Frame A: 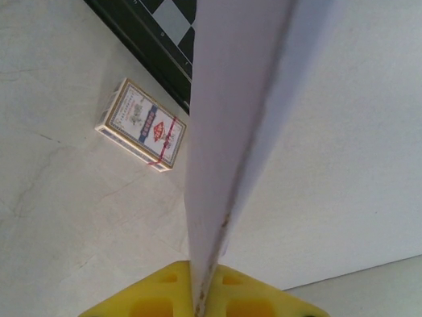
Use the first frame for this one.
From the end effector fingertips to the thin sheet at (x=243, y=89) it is 2.7 inches.
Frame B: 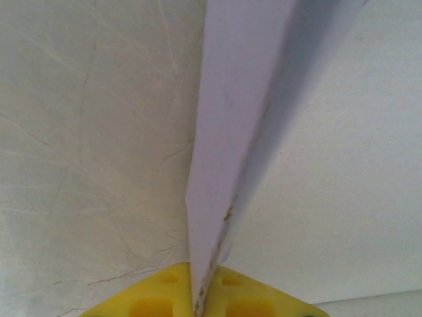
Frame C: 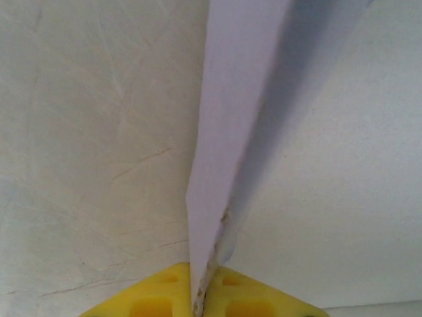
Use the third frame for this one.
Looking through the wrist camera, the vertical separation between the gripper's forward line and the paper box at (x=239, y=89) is 2.3 inches up.
